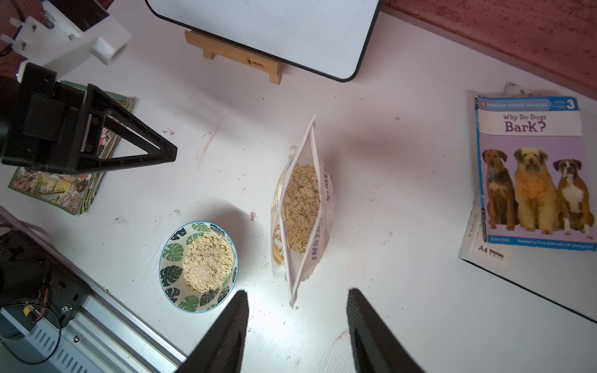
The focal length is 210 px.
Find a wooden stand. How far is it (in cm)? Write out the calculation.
Pixel: (214, 47)
Edges: (186, 39), (281, 74)
Size in pixels = √((281 − 186)² + (74 − 39)²) = 101 px
Actual size ≈ 19.6 cm
Distance from the camera = focal length × actual size / size in pixels = 210 × 19.6 / 101 = 40.8 cm
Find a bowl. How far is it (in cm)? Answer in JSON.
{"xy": [196, 302], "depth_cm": 31.5}
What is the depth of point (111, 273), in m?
0.374
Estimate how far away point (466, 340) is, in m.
0.320
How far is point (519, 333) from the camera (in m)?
0.317
